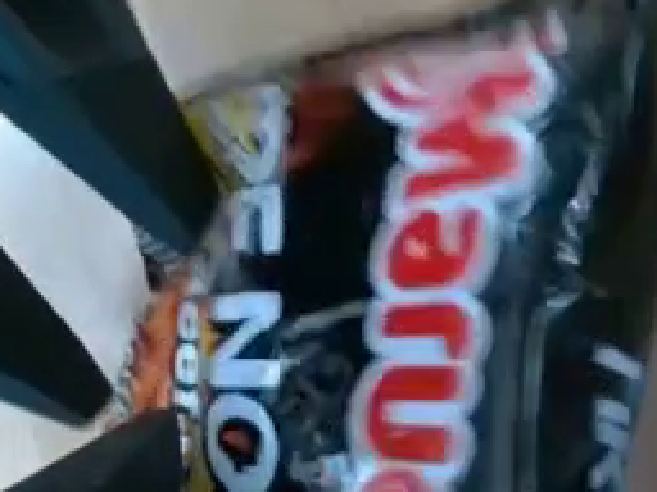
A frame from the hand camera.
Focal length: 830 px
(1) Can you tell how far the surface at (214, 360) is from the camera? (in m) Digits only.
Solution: 0.106
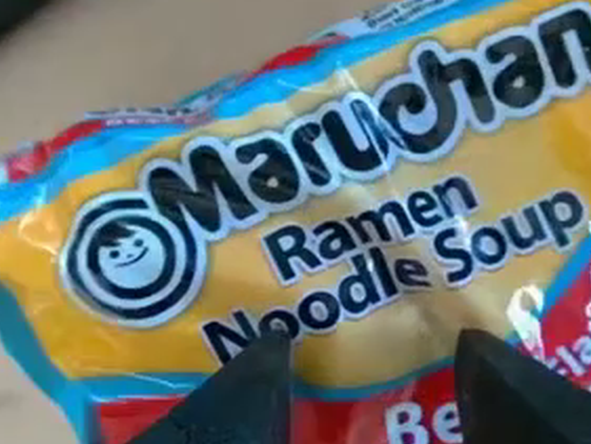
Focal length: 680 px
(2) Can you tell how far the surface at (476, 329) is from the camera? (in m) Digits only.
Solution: 0.107
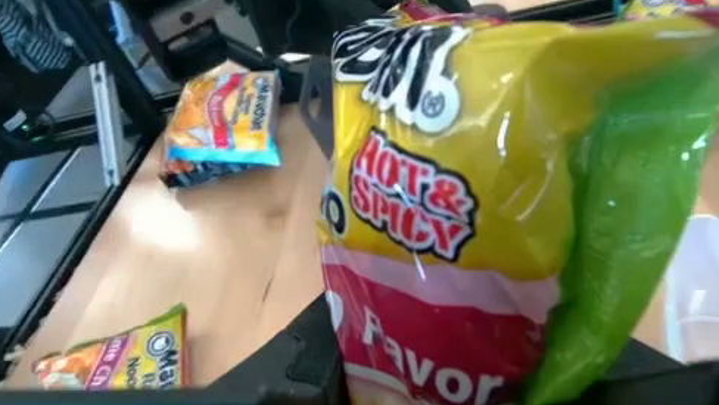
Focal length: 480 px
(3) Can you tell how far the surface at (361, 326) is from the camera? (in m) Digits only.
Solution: 0.068
